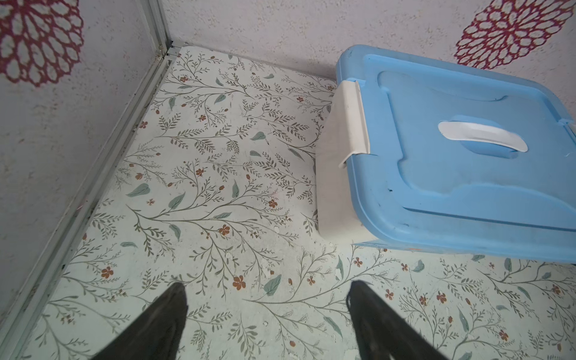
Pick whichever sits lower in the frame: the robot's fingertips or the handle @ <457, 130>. The robot's fingertips are lower in the frame.
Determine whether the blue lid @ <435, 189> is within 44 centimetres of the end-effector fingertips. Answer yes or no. Yes.
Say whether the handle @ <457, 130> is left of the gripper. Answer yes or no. No.
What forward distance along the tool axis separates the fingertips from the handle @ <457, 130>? Close to 160 millimetres.
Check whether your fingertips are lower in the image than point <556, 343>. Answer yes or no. No.
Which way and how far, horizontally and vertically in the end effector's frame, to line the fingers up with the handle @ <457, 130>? Shift 212 millimetres right and 31 millimetres up.
